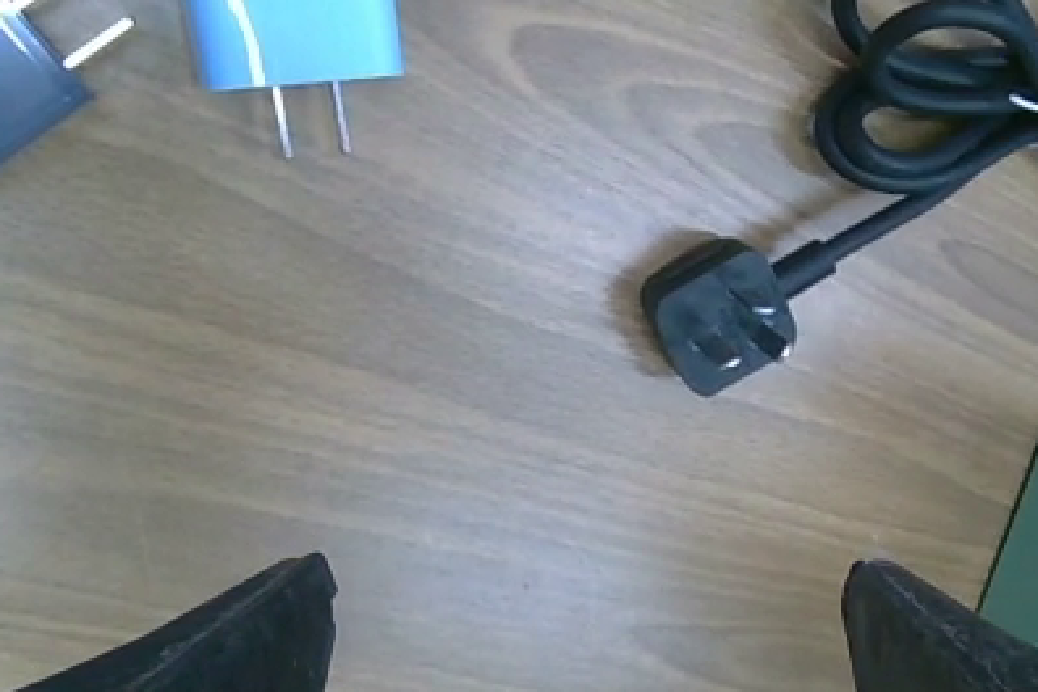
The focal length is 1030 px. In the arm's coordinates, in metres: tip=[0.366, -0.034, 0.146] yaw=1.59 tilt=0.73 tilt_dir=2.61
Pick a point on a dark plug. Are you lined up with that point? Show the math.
Dark plug: pixel (716, 307)
Spot straight below the gripper: (389, 397)
Offset right in the image ≈ 0.084 m
Offset up in the image ≈ 0.020 m
Image right, in the arm's axes = (cos(yaw), sin(yaw)) = (cos(1.59), sin(1.59)) = (-0.019, 1.000)
Image up, in the arm's axes = (-sin(yaw), cos(yaw)) = (-1.000, -0.019)
Move = offset right × image right + offset up × image up = 0.084 × (-0.019, 1.000) + 0.020 × (-1.000, -0.019) = (-0.022, 0.084) m
Goal = tip + move = (0.366, -0.034) + (-0.022, 0.084) = (0.344, 0.050) m
Distance to move = √((-0.022)² + 0.084²) = 0.087 m
Lined up (within 0.02 m)? 0.087 ≥ 0.02, so no
